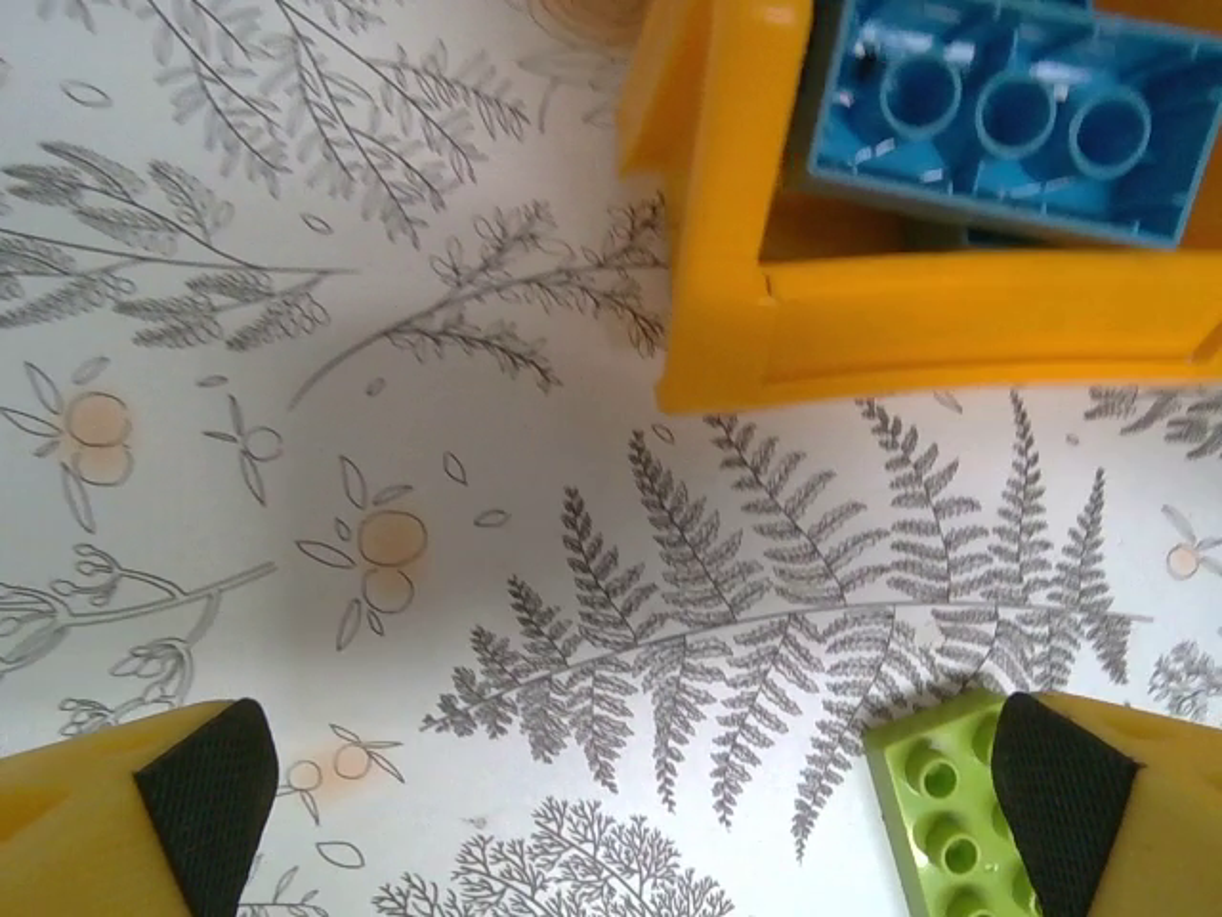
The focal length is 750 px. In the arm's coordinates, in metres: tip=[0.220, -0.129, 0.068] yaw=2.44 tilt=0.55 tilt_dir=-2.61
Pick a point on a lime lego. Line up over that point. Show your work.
Lime lego: pixel (955, 812)
Going straight down, the gripper lands at: (573, 647)
Error right in the image ≈ 0.077 m
Error up in the image ≈ -0.037 m
Image right, in the arm's axes = (cos(yaw), sin(yaw)) = (cos(2.44), sin(2.44)) = (-0.764, 0.645)
Image up, in the arm's axes = (-sin(yaw), cos(yaw)) = (-0.645, -0.764)
Move = error right × image right + error up × image up = 0.077 × (-0.764, 0.645) + (-0.037) × (-0.645, -0.764) = (-0.035, 0.078) m
Goal = tip + move = (0.220, -0.129) + (-0.035, 0.078) = (0.185, -0.051) m
Distance to move = √((-0.035)² + 0.078²) = 0.085 m
Lined up to begin with (within 0.02 m)? 0.085 ≥ 0.02, so no
